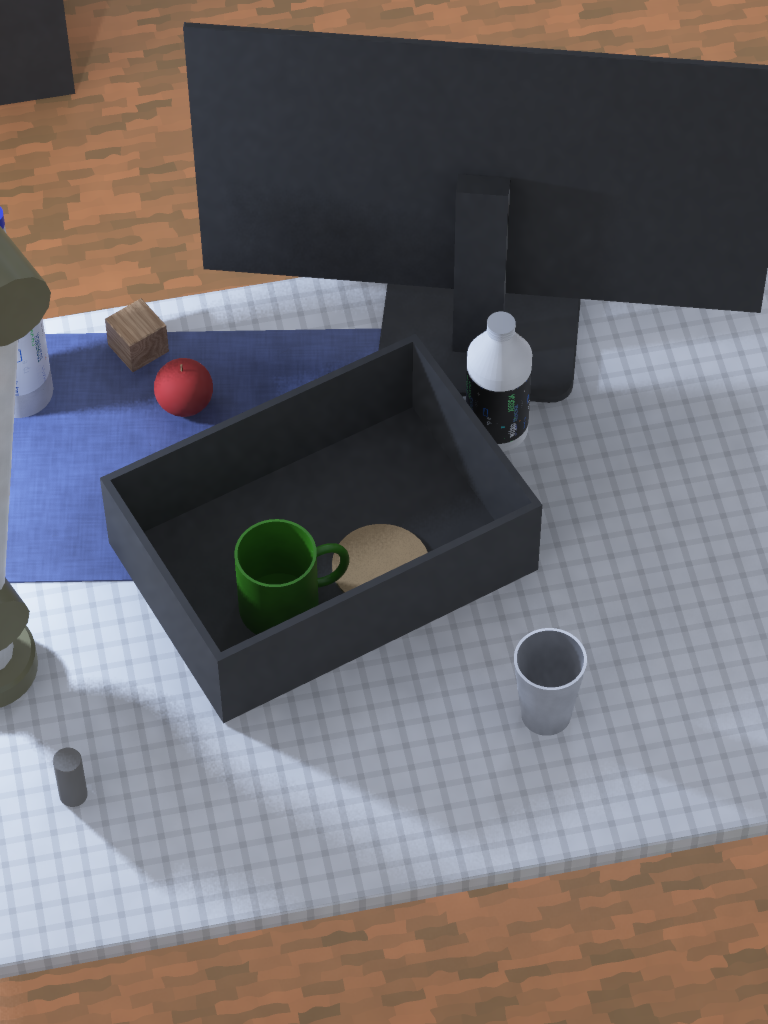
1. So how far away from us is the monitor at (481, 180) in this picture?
~3.14 m.
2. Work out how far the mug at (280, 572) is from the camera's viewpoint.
~3.19 m.
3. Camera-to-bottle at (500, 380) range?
~3.18 m.
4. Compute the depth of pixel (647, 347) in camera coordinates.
~3.37 m.
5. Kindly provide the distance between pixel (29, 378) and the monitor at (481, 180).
~0.54 m.
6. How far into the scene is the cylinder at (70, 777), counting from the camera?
~2.99 m.
